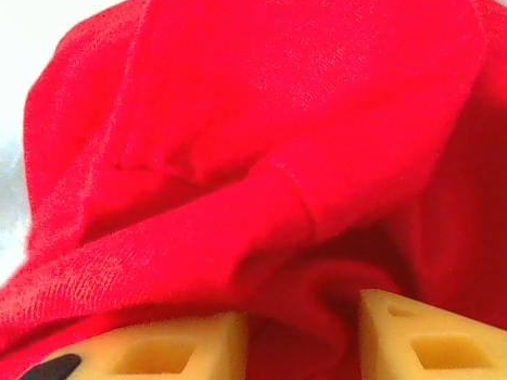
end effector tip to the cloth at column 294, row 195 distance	1.3 in.
